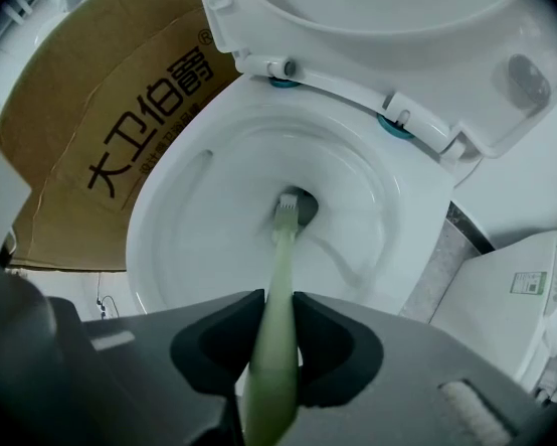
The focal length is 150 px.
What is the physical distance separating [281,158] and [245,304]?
0.827 feet

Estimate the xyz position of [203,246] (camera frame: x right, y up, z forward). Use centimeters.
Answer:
(-13.4, -4.2, 25.5)

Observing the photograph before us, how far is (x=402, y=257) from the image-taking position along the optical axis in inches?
4.56

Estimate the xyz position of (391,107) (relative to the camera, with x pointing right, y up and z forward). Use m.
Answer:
(0.109, 0.111, 0.105)

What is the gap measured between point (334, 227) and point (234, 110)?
9.61 inches

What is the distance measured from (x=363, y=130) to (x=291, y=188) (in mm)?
210

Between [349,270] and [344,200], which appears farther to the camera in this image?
[344,200]

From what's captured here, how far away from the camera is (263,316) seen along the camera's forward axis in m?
0.10

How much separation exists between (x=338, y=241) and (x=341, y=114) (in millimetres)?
184

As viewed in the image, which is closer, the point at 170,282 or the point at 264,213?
the point at 170,282

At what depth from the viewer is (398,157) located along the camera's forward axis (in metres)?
0.13

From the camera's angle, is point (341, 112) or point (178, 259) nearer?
point (341, 112)

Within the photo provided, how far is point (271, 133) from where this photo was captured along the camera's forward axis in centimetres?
23.3

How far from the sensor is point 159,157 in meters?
0.26

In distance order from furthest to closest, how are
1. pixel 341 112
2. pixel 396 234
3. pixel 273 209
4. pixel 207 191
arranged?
1. pixel 273 209
2. pixel 207 191
3. pixel 341 112
4. pixel 396 234

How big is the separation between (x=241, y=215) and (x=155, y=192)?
15.7 centimetres

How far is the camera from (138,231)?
0.565 ft

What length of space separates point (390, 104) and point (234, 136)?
0.22 meters

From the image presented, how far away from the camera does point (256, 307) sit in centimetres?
9.7

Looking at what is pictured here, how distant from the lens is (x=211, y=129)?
189mm

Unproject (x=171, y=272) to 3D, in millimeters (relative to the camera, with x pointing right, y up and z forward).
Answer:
(-170, -79, 208)

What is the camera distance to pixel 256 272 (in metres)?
0.28

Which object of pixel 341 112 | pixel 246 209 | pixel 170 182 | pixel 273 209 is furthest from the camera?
pixel 273 209
